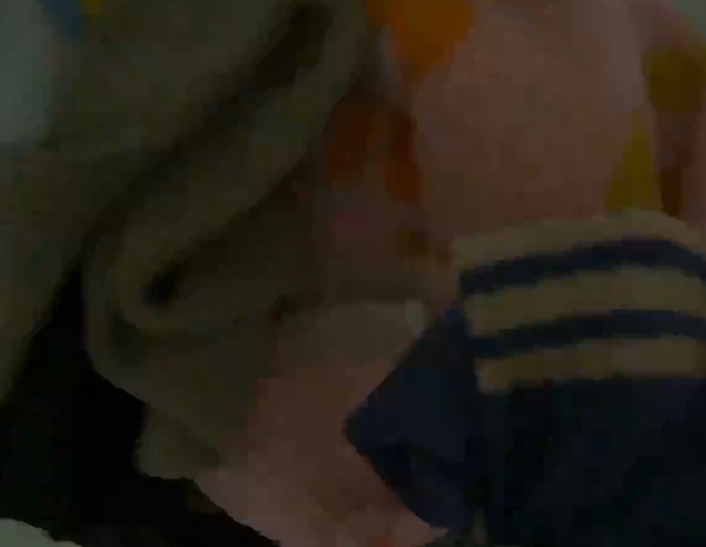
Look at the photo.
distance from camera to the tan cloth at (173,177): 6.2 in
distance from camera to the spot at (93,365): 6.8 in
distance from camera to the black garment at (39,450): 6.8 in
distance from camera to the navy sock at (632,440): 3.9 in
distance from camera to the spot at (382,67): 5.8 in
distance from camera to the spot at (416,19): 5.6 in
